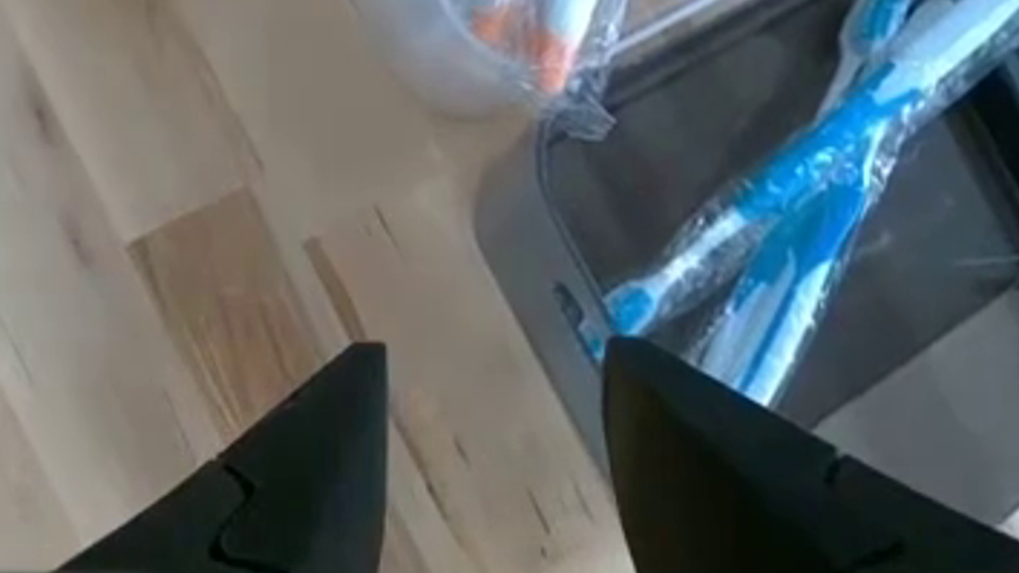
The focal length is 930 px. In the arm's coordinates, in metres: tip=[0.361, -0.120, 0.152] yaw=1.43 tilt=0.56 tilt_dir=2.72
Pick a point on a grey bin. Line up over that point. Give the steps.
Grey bin: at (980, 188)
Going straight down, the gripper lands at: (359, 378)
Offset right in the picture: about 0.211 m
Offset up in the picture: about 0.064 m
Picture right, in the arm's axes = (cos(yaw), sin(yaw)) = (cos(1.43), sin(1.43)) = (0.140, 0.990)
Picture up, in the arm's axes = (-sin(yaw), cos(yaw)) = (-0.990, 0.140)
Move = offset right * picture right + offset up * picture up = 0.211 * (0.140, 0.990) + 0.064 * (-0.990, 0.140) = (-0.034, 0.218) m
New position = tip + move = (0.361, -0.120) + (-0.034, 0.218) = (0.327, 0.098) m
Length of the move = sqrt((-0.034)^2 + 0.218^2) = 0.221 m
Lined up before the move (within 0.02 m)? 0.221 >= 0.02, so no
